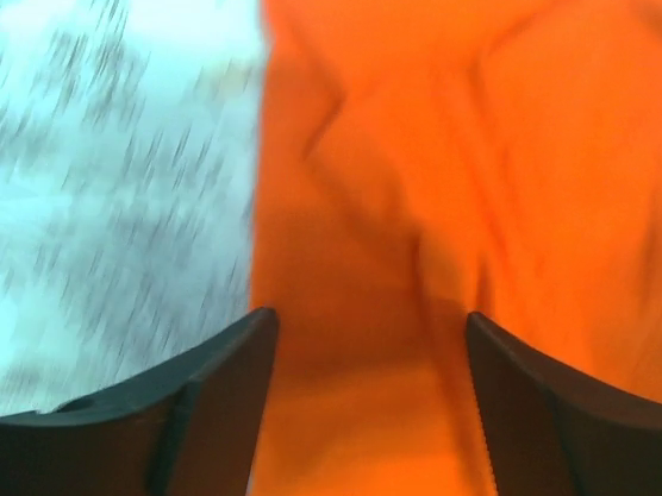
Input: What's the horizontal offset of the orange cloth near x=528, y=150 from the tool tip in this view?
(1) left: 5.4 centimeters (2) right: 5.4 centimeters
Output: (2) right: 5.4 centimeters
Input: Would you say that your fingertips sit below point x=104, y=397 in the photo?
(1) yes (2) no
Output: (2) no
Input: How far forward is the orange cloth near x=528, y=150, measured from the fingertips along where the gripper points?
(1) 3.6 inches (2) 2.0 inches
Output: (2) 2.0 inches
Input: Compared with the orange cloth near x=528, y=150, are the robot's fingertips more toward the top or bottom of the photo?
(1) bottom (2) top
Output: (1) bottom
